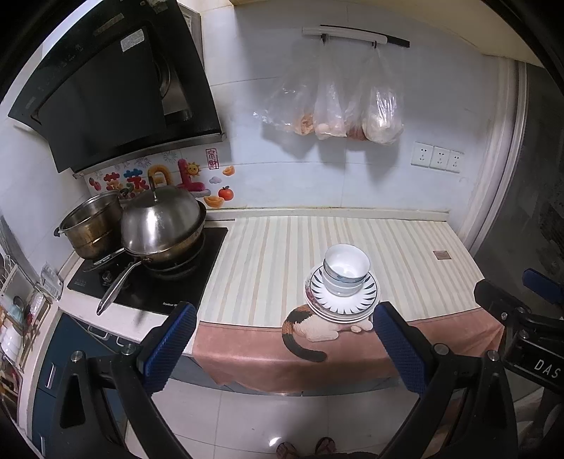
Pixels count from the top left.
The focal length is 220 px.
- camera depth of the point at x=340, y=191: 78.5 centimetres
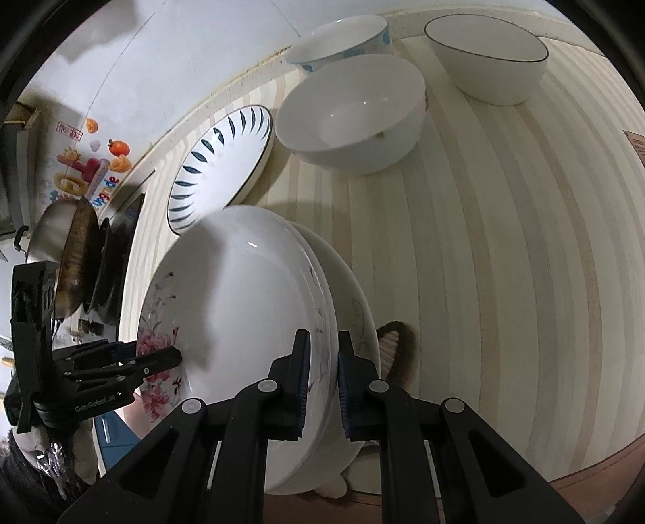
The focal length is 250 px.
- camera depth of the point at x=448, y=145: 15.0 centimetres
